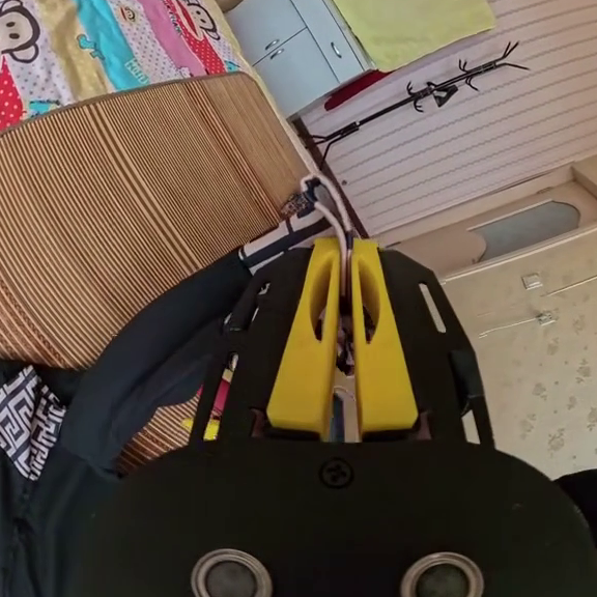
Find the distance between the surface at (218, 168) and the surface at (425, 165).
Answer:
They're about 2.10 m apart.
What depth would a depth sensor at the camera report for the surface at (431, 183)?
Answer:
That's 2.23 m.
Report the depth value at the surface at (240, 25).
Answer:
1.47 m or so.
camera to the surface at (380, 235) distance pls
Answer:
Maybe 2.83 m.
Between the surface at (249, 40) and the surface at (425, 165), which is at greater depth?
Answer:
the surface at (425, 165)
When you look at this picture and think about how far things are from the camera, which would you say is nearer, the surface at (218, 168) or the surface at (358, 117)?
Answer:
Closer: the surface at (218, 168)
